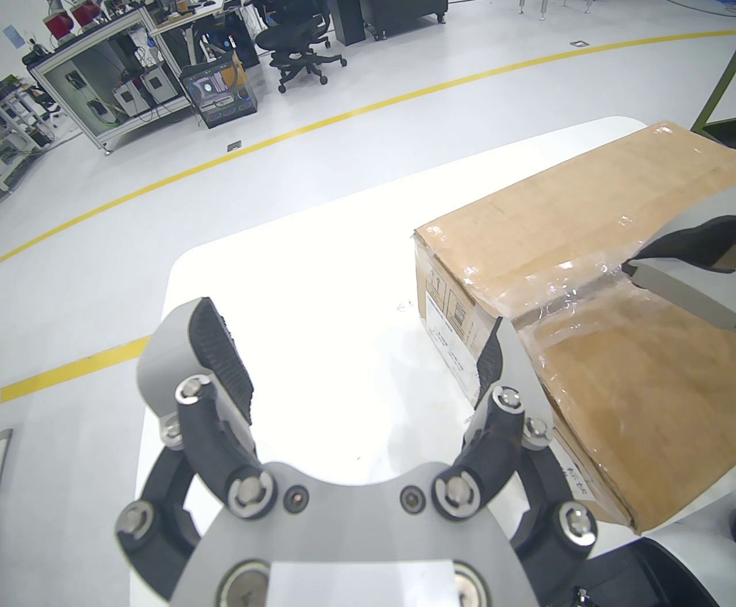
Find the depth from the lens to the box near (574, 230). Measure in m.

I'd say 0.21 metres.

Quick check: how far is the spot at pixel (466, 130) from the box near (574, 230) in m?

~1.82 metres

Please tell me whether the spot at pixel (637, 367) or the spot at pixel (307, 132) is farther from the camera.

The spot at pixel (307, 132) is further away.

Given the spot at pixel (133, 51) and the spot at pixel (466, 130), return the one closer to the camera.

The spot at pixel (466, 130) is closer to the camera.

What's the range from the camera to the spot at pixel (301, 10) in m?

The depth is 2.16 metres.

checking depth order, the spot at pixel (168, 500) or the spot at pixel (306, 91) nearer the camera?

The spot at pixel (168, 500) is closer to the camera.

